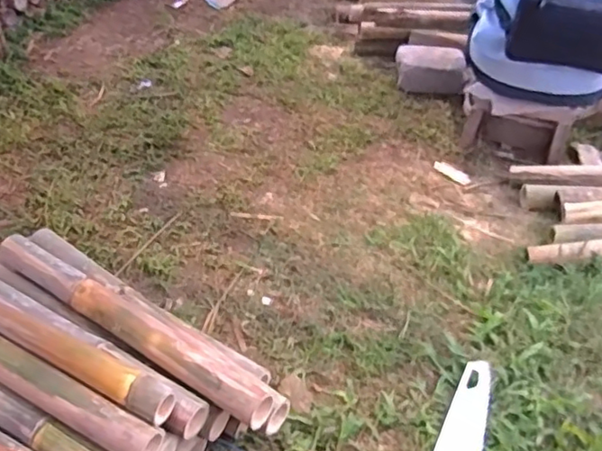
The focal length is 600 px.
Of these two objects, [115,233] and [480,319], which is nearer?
[480,319]

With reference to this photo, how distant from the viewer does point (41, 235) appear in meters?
1.120

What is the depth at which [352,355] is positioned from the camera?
1124 millimetres

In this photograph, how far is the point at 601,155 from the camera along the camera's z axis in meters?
1.724

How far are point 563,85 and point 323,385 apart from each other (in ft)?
3.189

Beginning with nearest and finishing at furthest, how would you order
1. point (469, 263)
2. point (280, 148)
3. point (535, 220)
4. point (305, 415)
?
point (305, 415)
point (469, 263)
point (535, 220)
point (280, 148)

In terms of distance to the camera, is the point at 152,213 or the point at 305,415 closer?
the point at 305,415

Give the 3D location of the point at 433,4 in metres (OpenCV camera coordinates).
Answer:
(0.466, -0.795, 2.194)

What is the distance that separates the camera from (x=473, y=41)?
1.579m

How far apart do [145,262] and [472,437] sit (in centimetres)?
75.6

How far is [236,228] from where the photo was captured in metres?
1.400

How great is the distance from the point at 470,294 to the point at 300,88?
1.087 m

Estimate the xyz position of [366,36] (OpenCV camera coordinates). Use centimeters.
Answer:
(23.6, -70.9, 226.6)

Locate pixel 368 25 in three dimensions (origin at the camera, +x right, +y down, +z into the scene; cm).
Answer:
(23.9, -74.0, 223.5)

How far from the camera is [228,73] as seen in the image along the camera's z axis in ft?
7.149

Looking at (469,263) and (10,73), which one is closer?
(469,263)

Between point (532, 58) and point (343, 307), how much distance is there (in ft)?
2.450

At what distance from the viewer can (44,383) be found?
84.2 centimetres

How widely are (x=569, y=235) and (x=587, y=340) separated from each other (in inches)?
10.90

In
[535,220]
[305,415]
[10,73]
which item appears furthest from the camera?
[10,73]

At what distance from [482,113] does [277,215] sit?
2.146 feet

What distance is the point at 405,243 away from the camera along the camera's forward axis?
4.479 ft

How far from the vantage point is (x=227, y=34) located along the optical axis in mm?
2449
